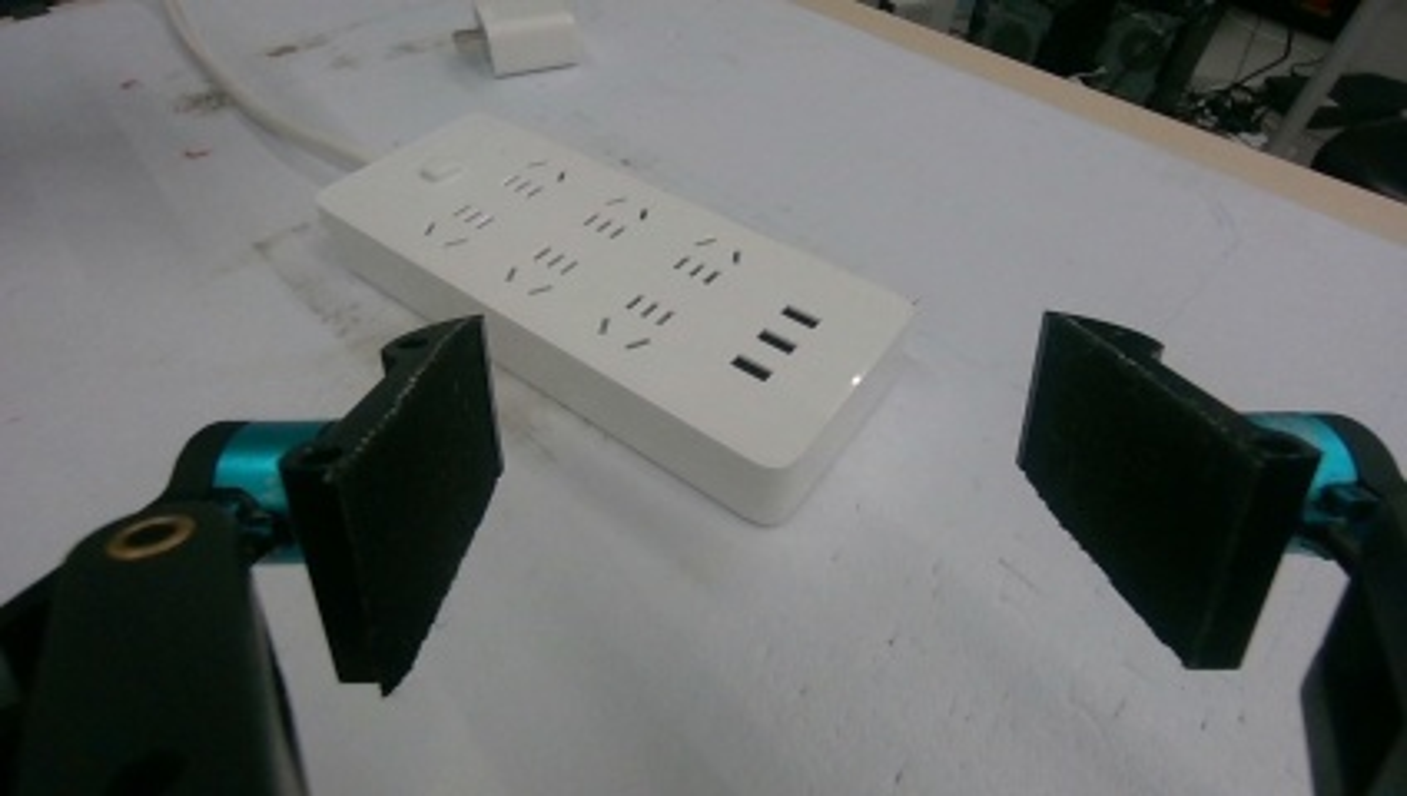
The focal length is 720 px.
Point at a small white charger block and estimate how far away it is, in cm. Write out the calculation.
Pixel: (522, 34)
Endpoints: (486, 38), (579, 38)
Apparent span = 579 - 486 = 93 px
Actual span ≈ 5.1 cm
Depth = focal length * actual span / apparent span = 720 * 5.1 / 93 = 39.5 cm
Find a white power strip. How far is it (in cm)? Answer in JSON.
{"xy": [615, 300], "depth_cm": 23.6}
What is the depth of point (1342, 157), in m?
0.828
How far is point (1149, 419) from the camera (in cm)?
8.6
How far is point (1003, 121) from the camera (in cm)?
37.7
